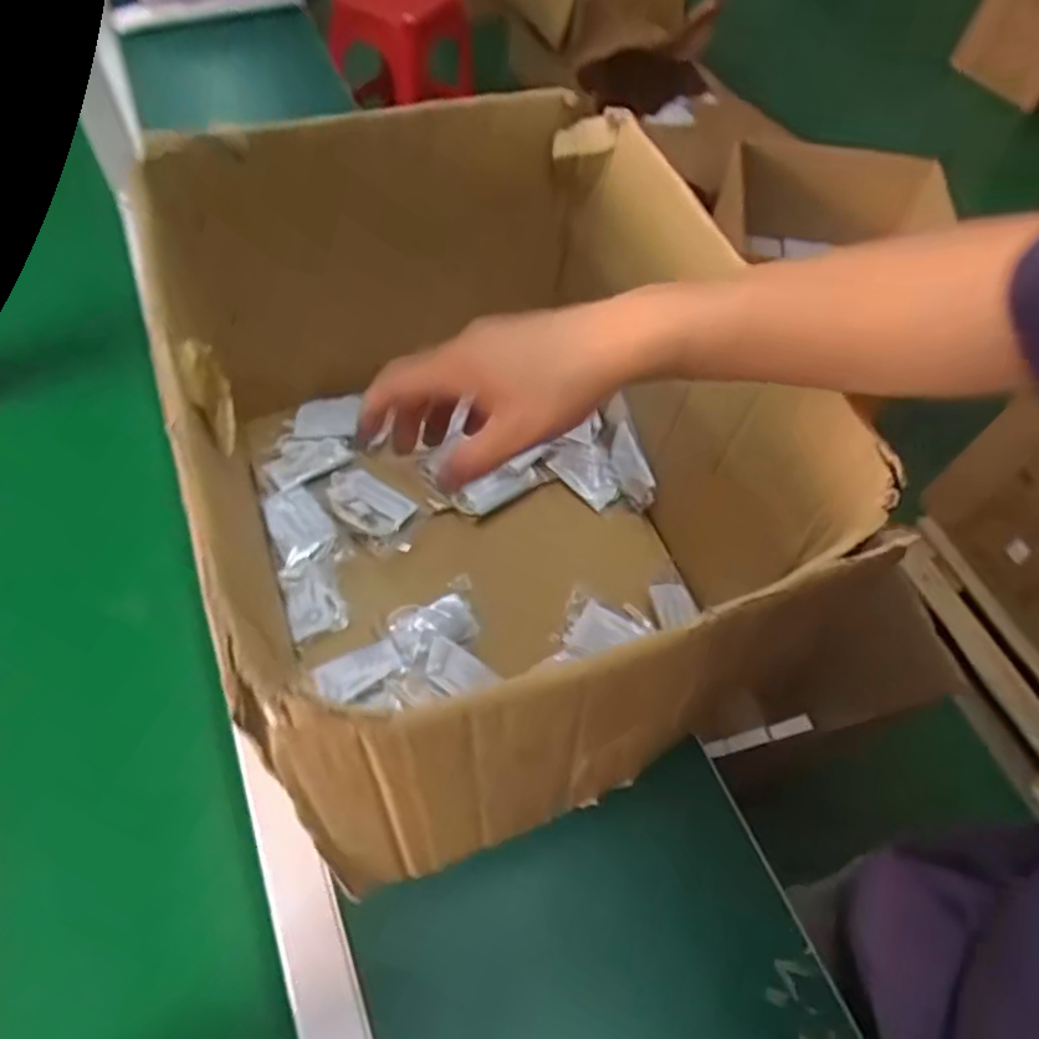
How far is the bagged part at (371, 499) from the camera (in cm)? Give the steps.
Edge pixels: (329, 477), (405, 526)
True size ≈ 8.1 cm
Size in the image = √((405 − 329)² + (526 − 477)²) = 90 px
Focal length ≈ 710 px
Depth = focal length × true size ÷ size in the image = 710 × 8.1 ÷ 90 = 63.9 cm
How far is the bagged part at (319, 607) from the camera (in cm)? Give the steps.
Edge pixels: (302, 565), (325, 634)
True size ≈ 6.0 cm
Size in the image = √((325 − 302)² + (634 − 565)²) = 73 px
Depth = focal length × true size ÷ size in the image = 710 × 6.0 ÷ 73 = 58.4 cm
